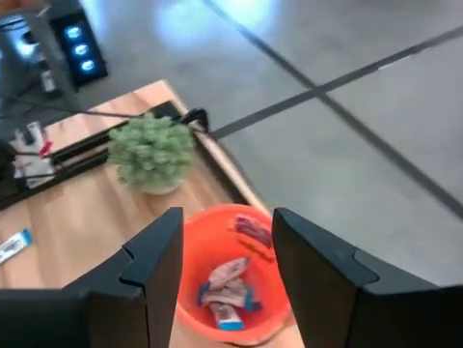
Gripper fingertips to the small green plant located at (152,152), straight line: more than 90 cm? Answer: no
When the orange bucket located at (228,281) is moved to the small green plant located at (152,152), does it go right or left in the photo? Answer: left
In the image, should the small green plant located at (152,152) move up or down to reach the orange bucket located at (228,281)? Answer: down
